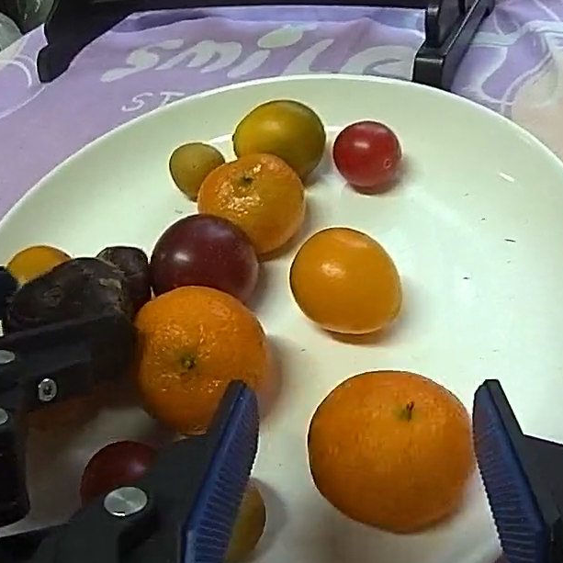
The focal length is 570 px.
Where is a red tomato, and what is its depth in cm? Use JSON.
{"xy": [365, 150], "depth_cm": 23.8}
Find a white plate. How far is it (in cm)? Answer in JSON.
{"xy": [493, 236], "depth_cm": 22.0}
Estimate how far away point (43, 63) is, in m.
0.418
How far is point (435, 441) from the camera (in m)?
0.135
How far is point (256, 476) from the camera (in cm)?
16.3
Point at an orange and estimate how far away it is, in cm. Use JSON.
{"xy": [345, 277], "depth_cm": 18.0}
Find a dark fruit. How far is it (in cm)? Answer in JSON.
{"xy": [203, 249], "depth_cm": 18.7}
